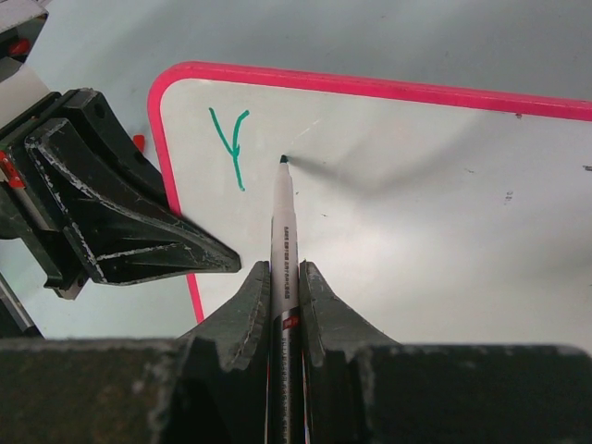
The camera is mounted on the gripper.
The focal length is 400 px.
Report the depth value at the spot at 64,319. Reply in plain English.
Answer: The spot at 64,319 lies at roughly 40.2 centimetres from the camera.
dist the spot at 64,319 to the spot at 171,309? Reply in plain English.
Answer: The actual distance between the spot at 64,319 and the spot at 171,309 is close to 11.8 centimetres.
I want to know how far the spot at 166,141 is from the spot at 153,106. Reply in plain English.
Answer: Between the spot at 166,141 and the spot at 153,106, the distance is 1.9 centimetres.
Ranking the spot at 171,309 and the spot at 153,106 by distance from the camera, which comes out farther? Reply in plain English.
Answer: Between the spot at 171,309 and the spot at 153,106, the object deeper in the scene is the spot at 171,309.
I'm checking: the spot at 551,201 further than 10 centimetres from the camera?
Answer: yes
Who's closer to the camera, the spot at 166,141 or the spot at 363,285? Reply in plain English.
Answer: Of the two, the spot at 166,141 and the spot at 363,285, the one nearest the camera is the spot at 166,141.
